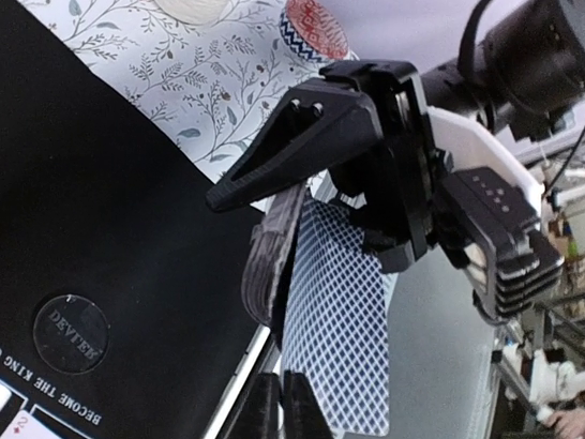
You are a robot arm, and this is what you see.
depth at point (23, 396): 191 millimetres.
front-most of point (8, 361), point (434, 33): Point (8, 361).
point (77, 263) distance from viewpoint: 247 millimetres.
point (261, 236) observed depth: 124 millimetres.
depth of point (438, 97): 173 millimetres.
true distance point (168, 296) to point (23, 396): 147 millimetres.
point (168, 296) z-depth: 288 millimetres.
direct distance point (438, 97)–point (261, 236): 121 millimetres.
